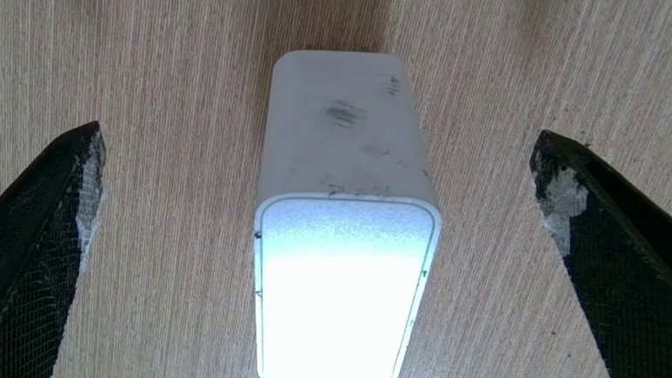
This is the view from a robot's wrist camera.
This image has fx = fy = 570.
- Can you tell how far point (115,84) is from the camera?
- Estimated at 0.120 m.
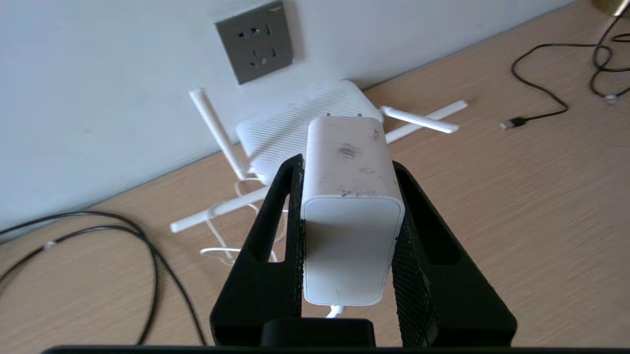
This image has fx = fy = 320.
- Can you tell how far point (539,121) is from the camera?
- Estimated at 0.435 m.
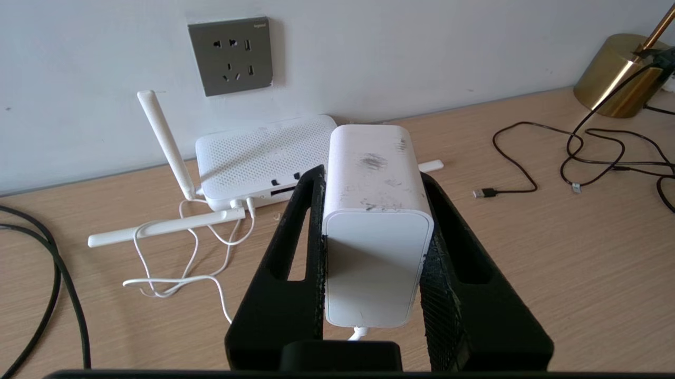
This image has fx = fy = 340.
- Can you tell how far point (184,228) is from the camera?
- Estimated at 0.388 m.
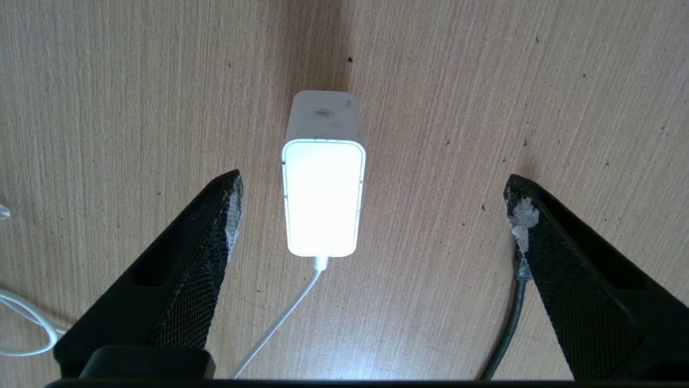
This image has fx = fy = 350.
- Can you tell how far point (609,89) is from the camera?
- Estimated at 0.167 m.
